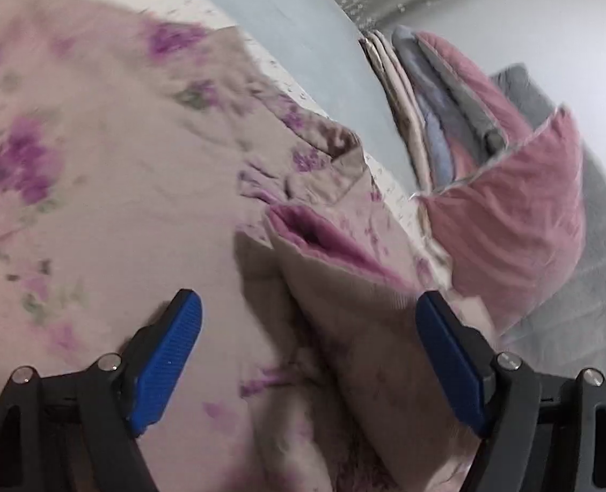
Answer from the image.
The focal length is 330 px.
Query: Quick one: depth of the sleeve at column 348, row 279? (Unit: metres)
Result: The distance between the lens and the sleeve at column 348, row 279 is 0.137 m.
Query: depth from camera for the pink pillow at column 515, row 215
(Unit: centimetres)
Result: Relative to the camera, the pink pillow at column 515, row 215 sits at a depth of 50.7 cm.
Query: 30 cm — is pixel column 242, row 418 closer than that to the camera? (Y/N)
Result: Y
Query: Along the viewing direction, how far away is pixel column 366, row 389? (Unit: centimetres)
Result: The camera sees pixel column 366, row 389 at a depth of 13.7 cm.
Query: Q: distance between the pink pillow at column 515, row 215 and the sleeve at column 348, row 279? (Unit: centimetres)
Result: Between the pink pillow at column 515, row 215 and the sleeve at column 348, row 279, the distance is 52.3 cm.
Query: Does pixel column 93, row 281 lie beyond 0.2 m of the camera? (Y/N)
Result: N
